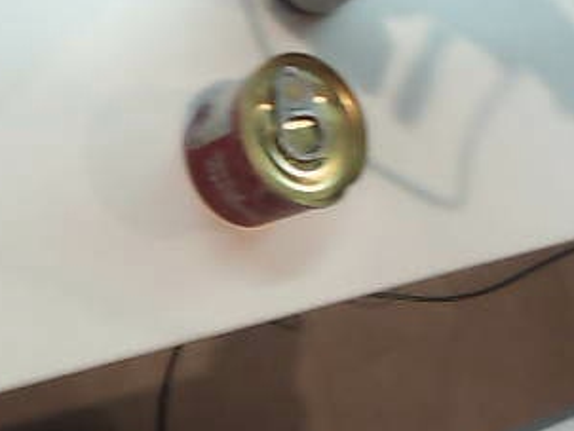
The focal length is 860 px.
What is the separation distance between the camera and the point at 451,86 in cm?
40.1

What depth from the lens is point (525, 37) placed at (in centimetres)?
44.2

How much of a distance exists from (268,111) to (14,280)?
9.9cm

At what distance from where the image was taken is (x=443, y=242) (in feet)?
1.239

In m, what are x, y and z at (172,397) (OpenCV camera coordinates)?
(-0.146, 0.234, 1.083)

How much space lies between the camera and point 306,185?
11.40 inches

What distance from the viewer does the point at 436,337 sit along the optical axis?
1401 millimetres

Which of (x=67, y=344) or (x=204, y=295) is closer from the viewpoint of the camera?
(x=67, y=344)

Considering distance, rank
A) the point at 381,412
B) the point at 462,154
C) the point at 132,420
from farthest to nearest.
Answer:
the point at 381,412 > the point at 132,420 > the point at 462,154

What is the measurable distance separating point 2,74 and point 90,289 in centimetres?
7.4

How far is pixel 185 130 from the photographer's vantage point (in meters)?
0.309

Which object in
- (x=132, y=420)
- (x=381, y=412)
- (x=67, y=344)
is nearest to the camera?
(x=67, y=344)

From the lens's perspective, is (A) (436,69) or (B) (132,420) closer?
(A) (436,69)

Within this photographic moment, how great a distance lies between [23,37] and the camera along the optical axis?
0.278m

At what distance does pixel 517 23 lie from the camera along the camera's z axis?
441 mm

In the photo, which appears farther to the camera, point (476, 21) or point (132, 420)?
point (132, 420)

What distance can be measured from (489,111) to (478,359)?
3.596 ft

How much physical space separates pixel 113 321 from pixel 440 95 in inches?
7.61

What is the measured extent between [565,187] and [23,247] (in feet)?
0.914

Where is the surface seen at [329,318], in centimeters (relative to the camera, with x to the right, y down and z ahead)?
(6.3, 15.1, 127.2)

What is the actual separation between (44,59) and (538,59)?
0.261 m

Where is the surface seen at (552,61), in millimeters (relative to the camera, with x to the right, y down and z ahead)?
(130, -76, 451)

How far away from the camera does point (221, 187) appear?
29.5cm
